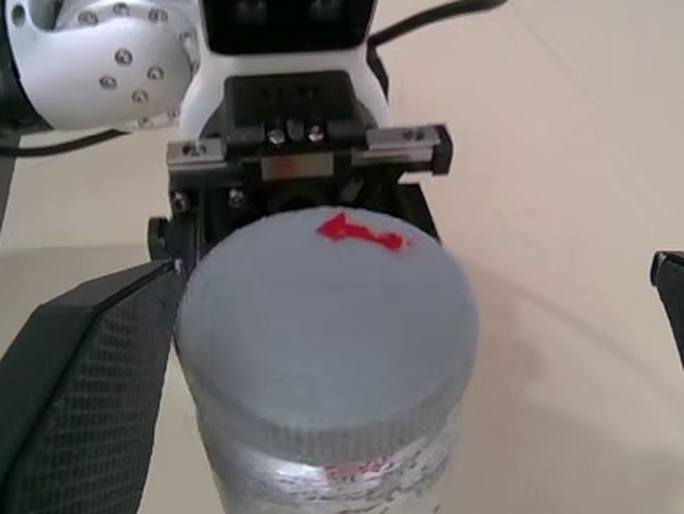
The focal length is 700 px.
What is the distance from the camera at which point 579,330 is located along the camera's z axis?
34.5 centimetres

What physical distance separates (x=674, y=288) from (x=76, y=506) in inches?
3.22

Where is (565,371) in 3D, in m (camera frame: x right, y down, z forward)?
(0.105, 0.054, 0.328)

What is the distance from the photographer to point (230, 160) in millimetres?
168

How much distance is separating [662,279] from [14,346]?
87mm

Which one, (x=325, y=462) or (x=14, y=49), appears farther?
(x=14, y=49)

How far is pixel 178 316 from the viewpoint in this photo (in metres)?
0.11

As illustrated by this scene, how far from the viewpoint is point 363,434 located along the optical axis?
93mm

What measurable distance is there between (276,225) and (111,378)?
0.05m

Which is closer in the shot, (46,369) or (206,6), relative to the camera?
(46,369)

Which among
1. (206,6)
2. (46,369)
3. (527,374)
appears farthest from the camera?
(527,374)

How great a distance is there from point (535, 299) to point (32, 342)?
1.030 ft

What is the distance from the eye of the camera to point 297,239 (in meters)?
0.12

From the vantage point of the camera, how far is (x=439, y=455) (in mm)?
108

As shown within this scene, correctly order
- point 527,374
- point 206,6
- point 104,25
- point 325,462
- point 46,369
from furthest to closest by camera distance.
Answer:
point 527,374 → point 104,25 → point 206,6 → point 325,462 → point 46,369

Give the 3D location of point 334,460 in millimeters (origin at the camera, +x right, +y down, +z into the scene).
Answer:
(-1, 27, 96)

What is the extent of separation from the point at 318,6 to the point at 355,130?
31mm

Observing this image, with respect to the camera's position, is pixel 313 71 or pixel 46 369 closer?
pixel 46 369

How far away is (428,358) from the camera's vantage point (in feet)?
0.33

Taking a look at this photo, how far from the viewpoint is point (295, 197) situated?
0.18 meters

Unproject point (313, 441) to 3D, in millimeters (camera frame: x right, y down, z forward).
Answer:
(-4, 24, 93)

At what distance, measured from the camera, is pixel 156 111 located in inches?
9.91

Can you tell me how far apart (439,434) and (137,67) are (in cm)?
17.9
